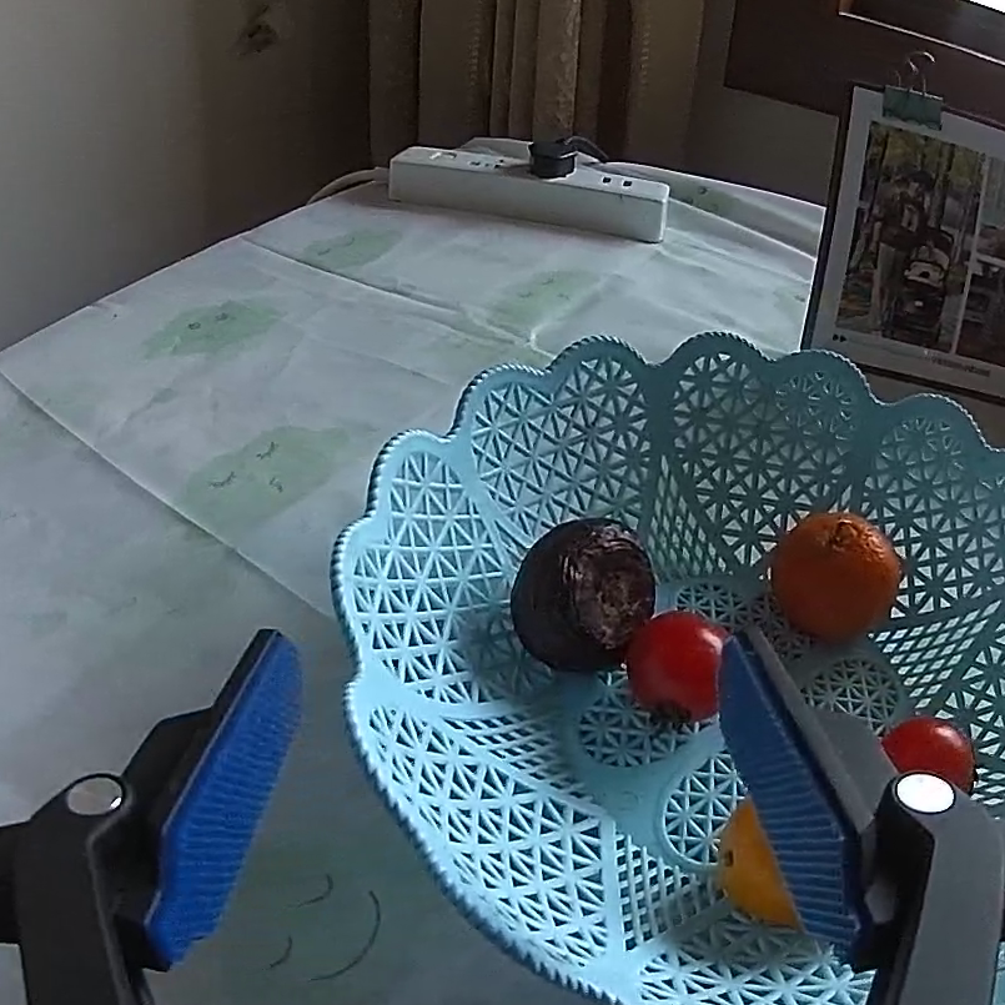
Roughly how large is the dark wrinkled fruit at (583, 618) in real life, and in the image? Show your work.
Real size: about 3.9 cm
Edge pixels: (583, 519), (583, 672)
Size in the image = 672 - 519 = 153 px
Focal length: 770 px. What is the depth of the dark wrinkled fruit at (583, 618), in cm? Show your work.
Distance from the camera = focal length * real size / size in the image = 770 * 3.9 / 153 = 19.6 cm
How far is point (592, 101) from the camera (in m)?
0.739
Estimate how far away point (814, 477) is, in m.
0.244
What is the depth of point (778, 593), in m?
0.213
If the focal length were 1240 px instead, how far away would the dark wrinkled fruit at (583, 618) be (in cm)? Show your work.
Distance from the camera = focal length * real size / size in the image = 1240 * 3.9 / 153 = 31.6 cm
